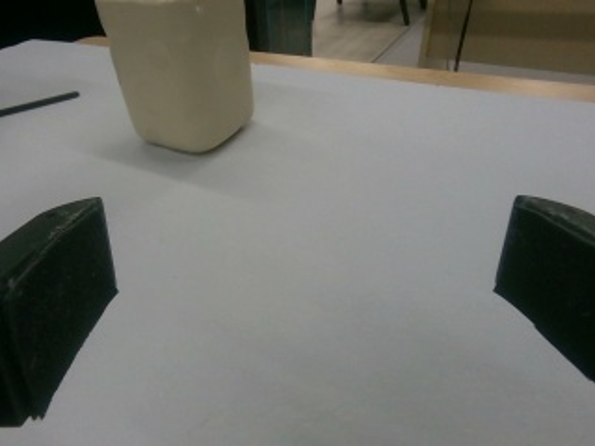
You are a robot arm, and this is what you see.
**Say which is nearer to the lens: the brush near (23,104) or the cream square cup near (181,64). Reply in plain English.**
Of the brush near (23,104) and the cream square cup near (181,64), the lower depth value goes to the cream square cup.

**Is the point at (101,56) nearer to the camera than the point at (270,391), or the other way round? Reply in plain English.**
Of the point at (270,391) and the point at (101,56), the lower depth value goes to the point at (270,391).

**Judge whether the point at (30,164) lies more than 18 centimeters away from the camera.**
yep

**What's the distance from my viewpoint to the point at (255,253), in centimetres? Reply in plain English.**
The point at (255,253) appears at a camera distance of 22.2 centimeters.

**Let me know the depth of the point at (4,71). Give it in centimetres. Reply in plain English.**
In this image, the depth of the point at (4,71) is roughly 49.3 centimeters.

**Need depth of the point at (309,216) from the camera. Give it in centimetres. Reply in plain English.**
Looking through the camera, the point at (309,216) is about 24.5 centimeters away.

